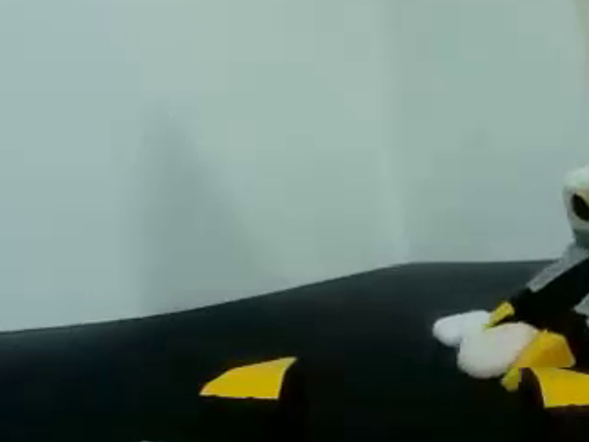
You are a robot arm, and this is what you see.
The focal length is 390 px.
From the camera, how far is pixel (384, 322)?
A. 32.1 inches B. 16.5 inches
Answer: B. 16.5 inches
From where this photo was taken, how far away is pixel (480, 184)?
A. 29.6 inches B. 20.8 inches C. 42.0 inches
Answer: A. 29.6 inches
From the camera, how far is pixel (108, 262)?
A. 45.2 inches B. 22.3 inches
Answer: B. 22.3 inches
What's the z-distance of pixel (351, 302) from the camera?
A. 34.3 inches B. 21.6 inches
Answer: B. 21.6 inches
